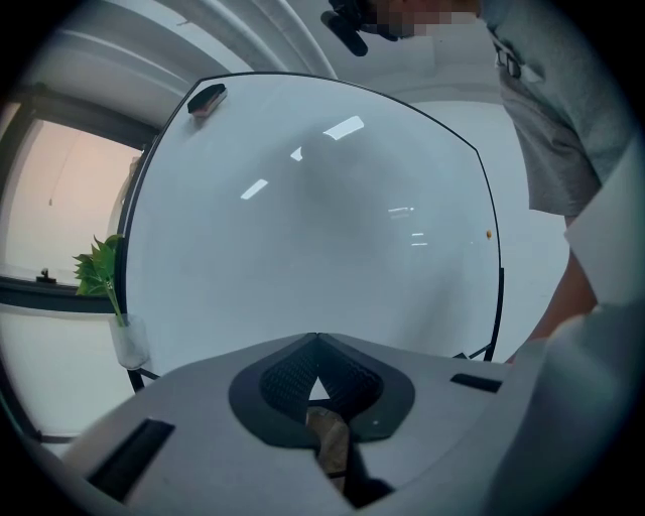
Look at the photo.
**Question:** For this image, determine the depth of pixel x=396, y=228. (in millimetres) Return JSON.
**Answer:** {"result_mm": 311}

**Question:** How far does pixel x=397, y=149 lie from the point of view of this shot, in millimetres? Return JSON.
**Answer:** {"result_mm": 305}

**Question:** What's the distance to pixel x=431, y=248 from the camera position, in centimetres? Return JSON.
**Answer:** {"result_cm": 33.2}

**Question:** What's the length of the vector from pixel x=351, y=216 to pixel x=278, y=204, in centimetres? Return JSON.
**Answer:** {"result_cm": 14.7}

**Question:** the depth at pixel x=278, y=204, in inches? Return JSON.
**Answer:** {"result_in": 11.0}

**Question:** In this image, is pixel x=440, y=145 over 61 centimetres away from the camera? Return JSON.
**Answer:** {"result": false}

